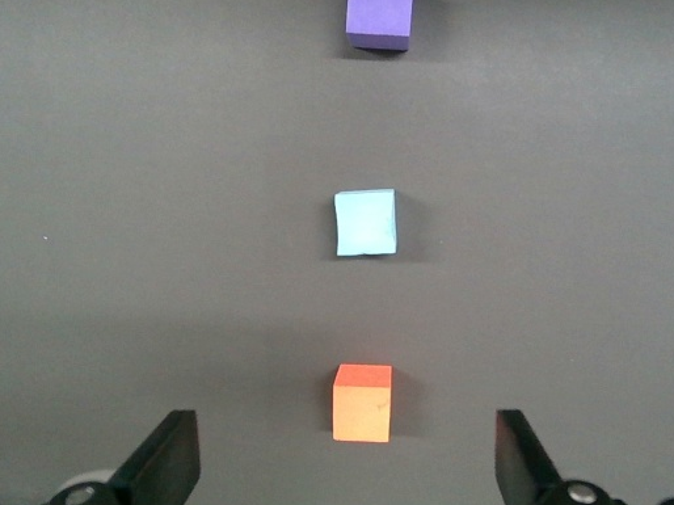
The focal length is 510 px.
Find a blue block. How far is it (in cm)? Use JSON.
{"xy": [367, 222], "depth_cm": 54.4}
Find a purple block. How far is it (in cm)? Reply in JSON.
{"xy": [380, 7], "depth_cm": 47.8}
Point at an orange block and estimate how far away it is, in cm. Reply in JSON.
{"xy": [363, 403], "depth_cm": 54.3}
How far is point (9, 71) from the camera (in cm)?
56.7
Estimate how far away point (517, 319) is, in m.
0.575
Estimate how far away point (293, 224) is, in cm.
57.5
